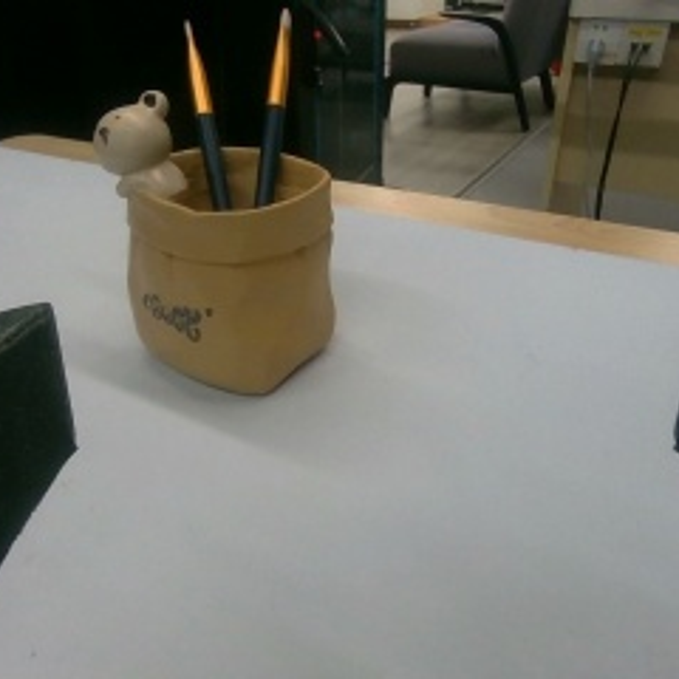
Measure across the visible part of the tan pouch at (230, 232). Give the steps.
Physical span ~ 10.3 cm
Edge pixels: (230, 148), (230, 389)
Apparent span = 389 - 148 = 241 px
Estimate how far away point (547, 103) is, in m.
3.610
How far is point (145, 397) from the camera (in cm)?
24.5
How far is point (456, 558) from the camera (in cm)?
17.5
